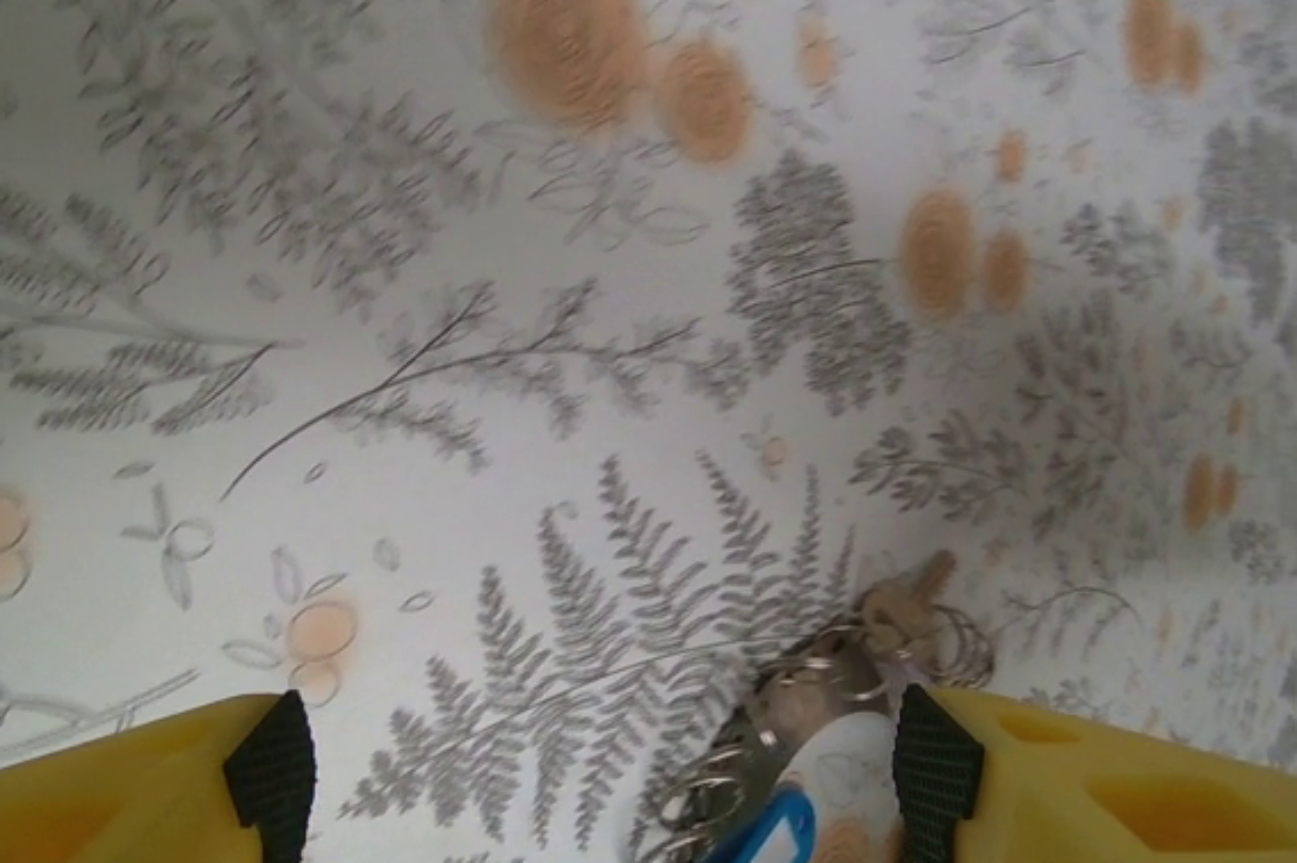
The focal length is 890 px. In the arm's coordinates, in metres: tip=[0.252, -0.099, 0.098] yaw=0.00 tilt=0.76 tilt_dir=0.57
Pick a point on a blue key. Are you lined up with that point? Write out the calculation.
Blue key: at (756, 861)
Going straight down, the gripper lands at: (306, 570)
Gap right in the image ≈ 0.120 m
Gap up in the image ≈ -0.102 m
Image right, in the arm's axes = (cos(yaw), sin(yaw)) = (cos(0.00), sin(0.00)) = (1.000, 0.000)
Image up, in the arm's axes = (-sin(yaw), cos(yaw)) = (0.000, 1.000)
Move = gap right × image right + gap up × image up = 0.120 × (1.000, 0.000) + (-0.102) × (0.000, 1.000) = (0.120, -0.102) m
New position = tip + move = (0.252, -0.099) + (0.120, -0.102) = (0.372, -0.201) m
Distance to move = √(0.120² + (-0.102)²) = 0.157 m
Lined up (within 0.02 m)? 0.157 ≥ 0.02, so no
